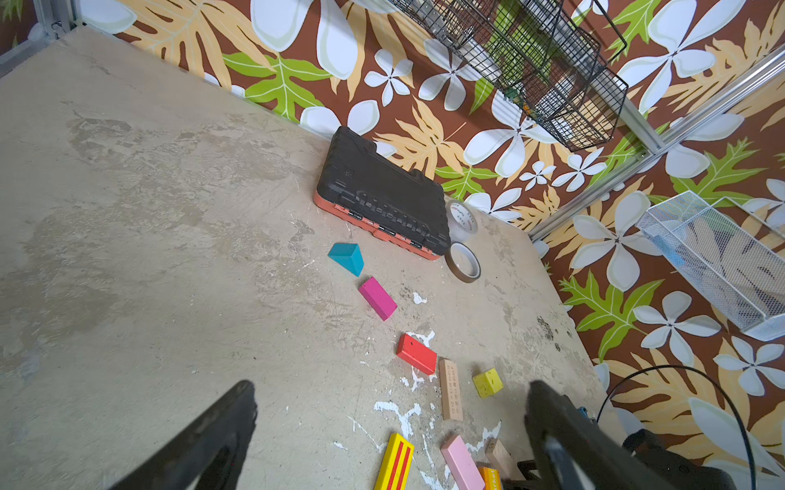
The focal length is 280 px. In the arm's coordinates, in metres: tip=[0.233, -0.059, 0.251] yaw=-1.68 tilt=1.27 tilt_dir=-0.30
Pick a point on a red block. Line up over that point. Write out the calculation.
Red block: at (412, 351)
Where the gripper would land: (240, 475)
Offset right in the picture ≈ 0.183 m
Offset up in the picture ≈ 0.136 m
Picture right, in the arm's axes = (cos(yaw), sin(yaw)) = (cos(-1.68), sin(-1.68)) = (-0.109, -0.994)
Picture up, in the arm's axes = (-sin(yaw), cos(yaw)) = (0.994, -0.109)
Move = offset right × picture right + offset up × picture up = 0.183 × (-0.109, -0.994) + 0.136 × (0.994, -0.109) = (0.115, -0.197) m
Target = tip + move = (0.233, -0.059) + (0.115, -0.197) = (0.348, -0.256) m
Length of the move = √(0.115² + (-0.197)²) = 0.228 m
Lined up before moving (within 0.02 m)? 0.228 ≥ 0.02, so no
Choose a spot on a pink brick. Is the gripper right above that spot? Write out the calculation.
Pink brick: at (372, 290)
Where the gripper would land: (240, 475)
Offset right in the picture ≈ 0.112 m
Offset up in the picture ≈ 0.208 m
Picture right, in the arm's axes = (cos(yaw), sin(yaw)) = (cos(-1.68), sin(-1.68)) = (-0.109, -0.994)
Picture up, in the arm's axes = (-sin(yaw), cos(yaw)) = (0.994, -0.109)
Move = offset right × picture right + offset up × picture up = 0.112 × (-0.109, -0.994) + 0.208 × (0.994, -0.109) = (0.195, -0.134) m
Target = tip + move = (0.233, -0.059) + (0.195, -0.134) = (0.428, -0.193) m
Length of the move = √(0.195² + (-0.134)²) = 0.237 m
Lined up (within 0.02 m)? 0.237 ≥ 0.02, so no
